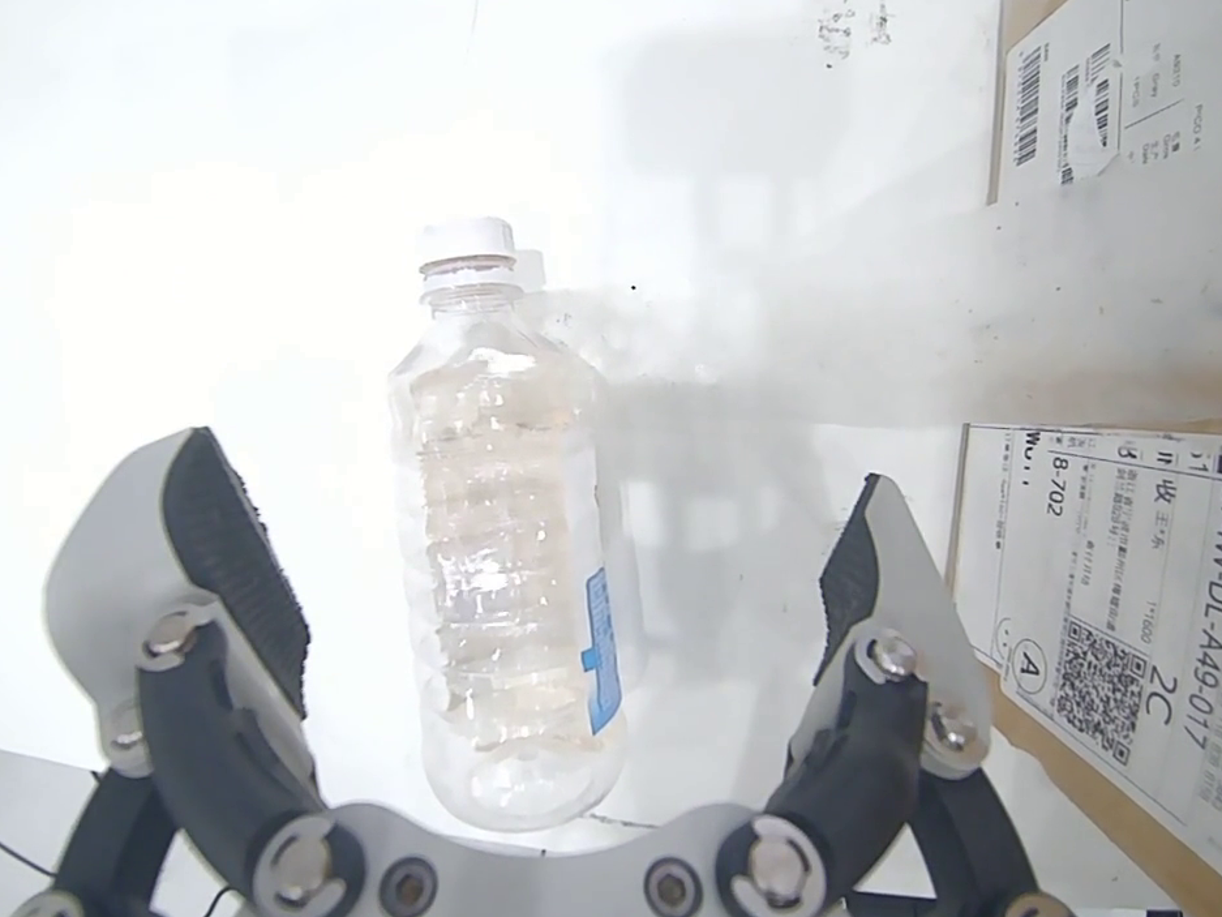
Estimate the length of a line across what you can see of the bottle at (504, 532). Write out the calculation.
Real size ≈ 17.8 cm
Edge pixels: (481, 220), (527, 828)
Apparent size = √((527 - 481)² + (828 - 220)²) = 610 px
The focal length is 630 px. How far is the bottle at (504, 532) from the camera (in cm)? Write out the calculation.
Depth = focal length × real size / apparent size = 630 × 17.8 / 610 = 18.4 cm
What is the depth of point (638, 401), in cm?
22.4
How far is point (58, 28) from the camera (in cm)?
22.6
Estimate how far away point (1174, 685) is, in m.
0.120
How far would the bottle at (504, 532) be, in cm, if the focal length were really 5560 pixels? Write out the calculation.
Depth = focal length × real size / apparent size = 5560 × 17.8 / 610 = 162.2 cm
